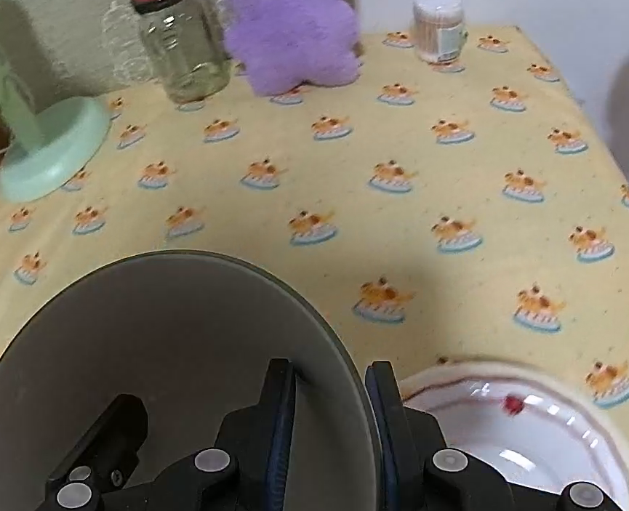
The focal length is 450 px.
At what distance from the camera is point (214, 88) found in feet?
1.579

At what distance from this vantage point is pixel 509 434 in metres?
0.218

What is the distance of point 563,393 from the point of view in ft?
0.710

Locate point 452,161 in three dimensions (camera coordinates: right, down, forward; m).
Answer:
(0.122, -0.083, 0.377)

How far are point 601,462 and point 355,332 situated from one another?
18.4 cm

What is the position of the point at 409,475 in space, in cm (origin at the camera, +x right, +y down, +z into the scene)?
(1.7, 4.0, 7.4)

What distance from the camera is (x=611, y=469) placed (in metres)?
0.183

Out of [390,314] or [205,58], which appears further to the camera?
[205,58]

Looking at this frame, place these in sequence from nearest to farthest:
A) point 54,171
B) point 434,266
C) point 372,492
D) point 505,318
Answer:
point 372,492 < point 505,318 < point 434,266 < point 54,171

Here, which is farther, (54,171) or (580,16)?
(580,16)

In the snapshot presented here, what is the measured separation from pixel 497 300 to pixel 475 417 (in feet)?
0.351

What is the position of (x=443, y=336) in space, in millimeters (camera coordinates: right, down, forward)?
(89, 56, 295)

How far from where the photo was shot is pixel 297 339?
4.33 inches

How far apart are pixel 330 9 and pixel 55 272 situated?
0.370m

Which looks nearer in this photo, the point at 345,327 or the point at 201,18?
the point at 345,327

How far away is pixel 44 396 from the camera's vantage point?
0.421ft

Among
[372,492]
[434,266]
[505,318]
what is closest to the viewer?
[372,492]

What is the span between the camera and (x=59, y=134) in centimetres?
47.5

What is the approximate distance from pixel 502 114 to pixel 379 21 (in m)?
0.214

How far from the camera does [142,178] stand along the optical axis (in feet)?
1.411

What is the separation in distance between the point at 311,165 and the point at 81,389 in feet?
0.992

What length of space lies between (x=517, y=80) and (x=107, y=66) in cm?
51.0

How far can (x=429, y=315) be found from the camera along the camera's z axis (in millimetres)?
305
